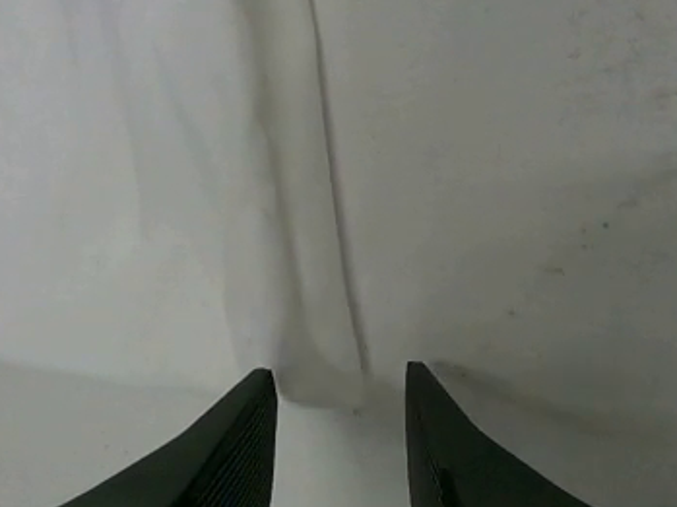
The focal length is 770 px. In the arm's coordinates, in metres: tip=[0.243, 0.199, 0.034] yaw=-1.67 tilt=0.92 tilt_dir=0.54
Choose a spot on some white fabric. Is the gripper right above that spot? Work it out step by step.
White fabric: at (14, 154)
Going straight down, the gripper lands at: (385, 363)
Offset right in the image ≈ -0.133 m
Offset up in the image ≈ 0.045 m
Image right, in the arm's axes = (cos(yaw), sin(yaw)) = (cos(-1.67), sin(-1.67)) = (-0.099, -0.995)
Image up, in the arm's axes = (-sin(yaw), cos(yaw)) = (0.995, -0.099)
Move = offset right × image right + offset up × image up = -0.133 × (-0.099, -0.995) + 0.045 × (0.995, -0.099) = (0.058, 0.128) m
Goal = tip + move = (0.243, 0.199) + (0.058, 0.128) = (0.301, 0.327) m
Length of the move = √(0.058² + 0.128²) = 0.141 m
Lined up (within 0.02 m)? 0.141 ≥ 0.02, so no
